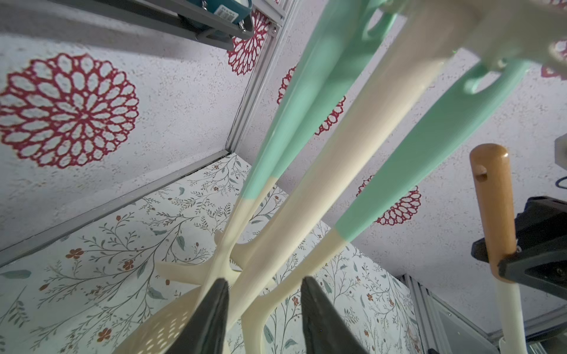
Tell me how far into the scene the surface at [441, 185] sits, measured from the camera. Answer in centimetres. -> Roughly 53.5 centimetres.
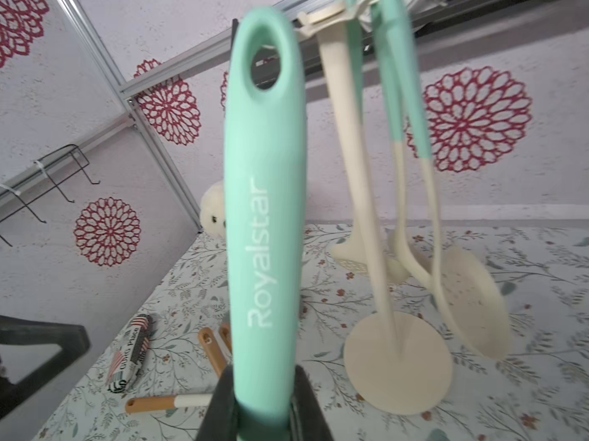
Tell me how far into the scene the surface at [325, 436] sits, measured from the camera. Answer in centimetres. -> Roughly 6.6 centimetres.
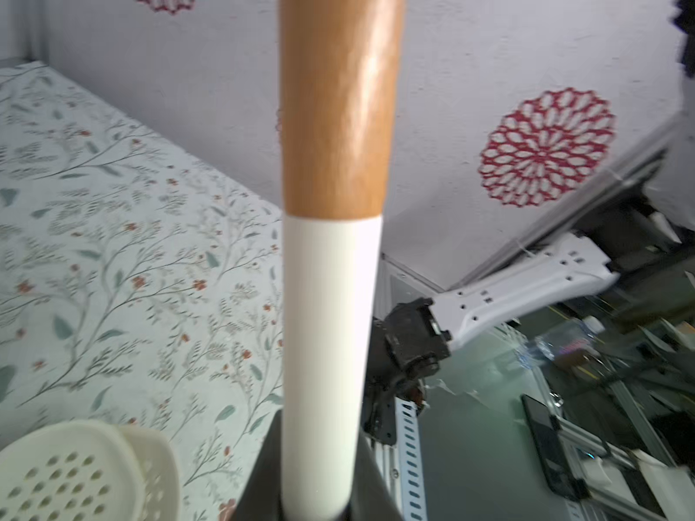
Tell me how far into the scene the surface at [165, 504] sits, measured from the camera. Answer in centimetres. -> Roughly 24.3 centimetres.
